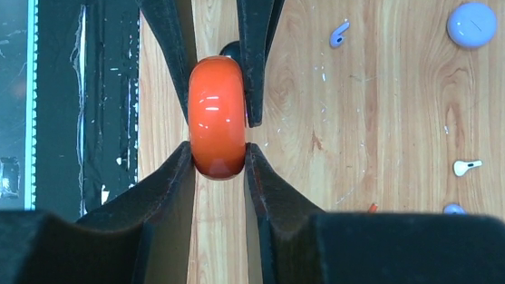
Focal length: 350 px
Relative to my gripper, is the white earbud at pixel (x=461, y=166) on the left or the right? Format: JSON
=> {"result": "right"}
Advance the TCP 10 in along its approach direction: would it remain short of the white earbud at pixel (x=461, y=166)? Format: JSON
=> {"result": false}
